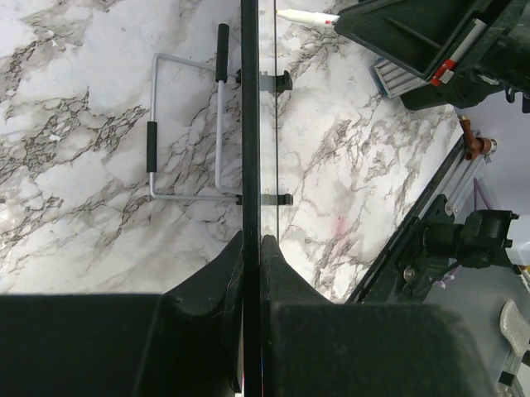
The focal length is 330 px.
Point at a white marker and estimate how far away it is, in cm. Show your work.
Location: (302, 16)
Endpoints: (277, 14), (335, 21)
Apparent size = √((335 - 277)² + (21 - 14)²) = 58 px
Physical size ≈ 4.6 cm
Distance = focal length × physical size / apparent size = 330 × 4.6 / 58 = 26.2 cm
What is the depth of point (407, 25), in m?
0.241
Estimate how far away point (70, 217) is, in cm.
29.7
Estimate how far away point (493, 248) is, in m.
0.477
